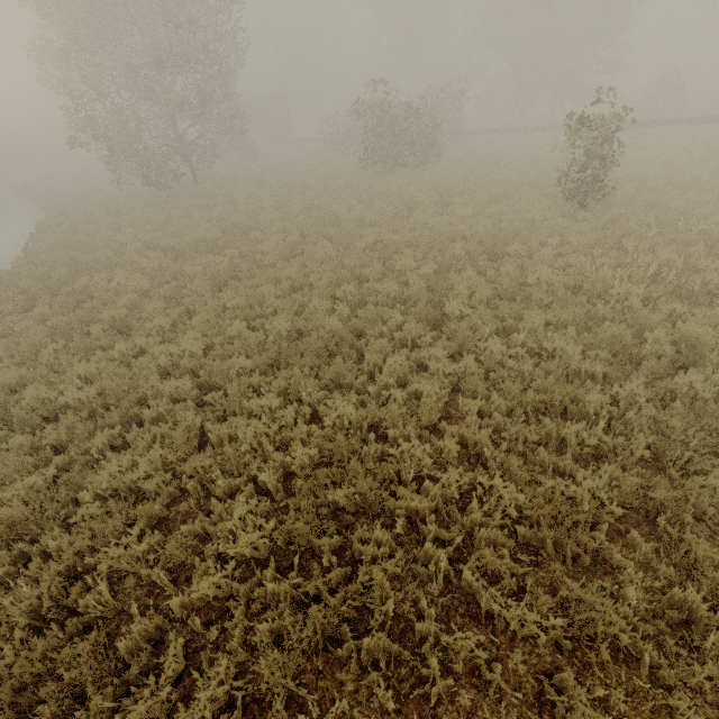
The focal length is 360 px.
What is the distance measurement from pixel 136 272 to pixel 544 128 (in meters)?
28.2

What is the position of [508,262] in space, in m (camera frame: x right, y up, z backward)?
(3.91, 2.55, -9.45)

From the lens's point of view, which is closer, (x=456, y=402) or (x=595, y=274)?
(x=456, y=402)

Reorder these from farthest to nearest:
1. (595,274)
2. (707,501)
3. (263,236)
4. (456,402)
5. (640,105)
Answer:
(640,105) > (263,236) > (595,274) > (456,402) > (707,501)

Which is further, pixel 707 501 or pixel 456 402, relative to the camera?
pixel 456 402

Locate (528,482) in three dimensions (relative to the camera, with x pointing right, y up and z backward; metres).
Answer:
(2.04, -1.48, -4.34)

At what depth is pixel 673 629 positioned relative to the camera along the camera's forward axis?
3.41 metres

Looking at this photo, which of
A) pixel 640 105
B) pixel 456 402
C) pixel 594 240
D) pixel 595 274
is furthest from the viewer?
pixel 640 105

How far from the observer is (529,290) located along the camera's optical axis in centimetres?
802

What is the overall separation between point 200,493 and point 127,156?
90.6ft

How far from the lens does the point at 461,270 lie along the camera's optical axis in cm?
1005

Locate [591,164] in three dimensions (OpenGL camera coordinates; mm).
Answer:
(7598, 6383, -11773)

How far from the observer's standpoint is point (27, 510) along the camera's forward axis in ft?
15.8

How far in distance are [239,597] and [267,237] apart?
1264cm

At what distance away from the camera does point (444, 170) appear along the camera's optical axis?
20203 millimetres

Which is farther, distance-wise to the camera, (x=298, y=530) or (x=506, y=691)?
(x=298, y=530)

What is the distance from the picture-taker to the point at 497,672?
3.21m

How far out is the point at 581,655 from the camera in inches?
132

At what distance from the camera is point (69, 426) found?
6.07 meters

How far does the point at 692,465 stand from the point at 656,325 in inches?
121

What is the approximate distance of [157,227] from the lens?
18.0 m

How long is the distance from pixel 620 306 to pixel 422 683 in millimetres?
7386
